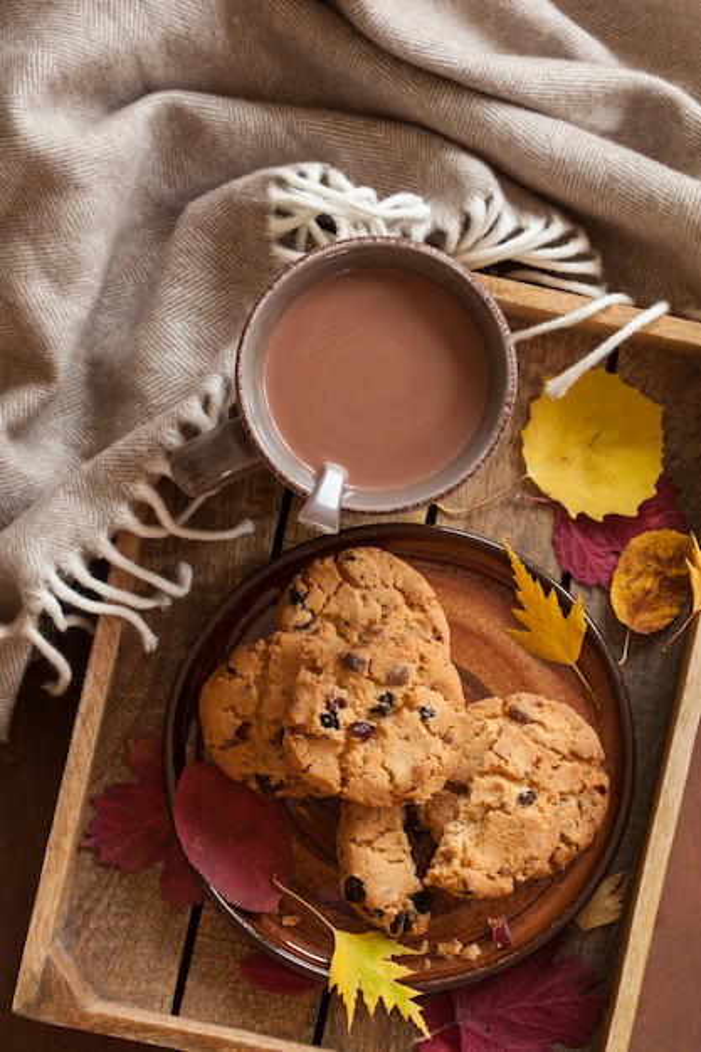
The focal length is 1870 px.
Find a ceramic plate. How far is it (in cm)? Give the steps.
Pixel: (481, 676)
Edges: (397, 525), (444, 988)
Size in pixels = √((444 - 397)² + (988 - 525)²) = 465 px
Actual size ≈ 18.4 cm
Depth = focal length · actual size / size in pixels = 1870 · 18.4 / 465 = 74.0 cm
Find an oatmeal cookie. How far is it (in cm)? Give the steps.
Pixel: (516, 797)
Edges: (456, 893), (570, 708)
Size in pixels = √((570 - 456)² + (893 - 708)²) = 217 px
Actual size ≈ 8.3 cm
Depth = focal length · actual size / size in pixels = 1870 · 8.3 / 217 = 71.5 cm
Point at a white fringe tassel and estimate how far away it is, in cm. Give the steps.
Pixel: (602, 350)
Edges: (547, 392), (668, 303)
Size in pixels = √((668 - 547)² + (392 - 303)²) = 150 px
Actual size ≈ 6.0 cm
Depth = focal length · actual size / size in pixels = 1870 · 6.0 / 150 = 74.8 cm
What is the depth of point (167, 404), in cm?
75.5
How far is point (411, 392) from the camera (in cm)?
70.8
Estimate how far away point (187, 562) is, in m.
0.761
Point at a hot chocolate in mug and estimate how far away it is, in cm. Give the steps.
Pixel: (365, 382)
Edges: (184, 489), (496, 305)
Size in pixels = √((496 - 184)² + (489 - 305)²) = 362 px
Actual size ≈ 13.8 cm
Depth = focal length · actual size / size in pixels = 1870 · 13.8 / 362 = 71.3 cm
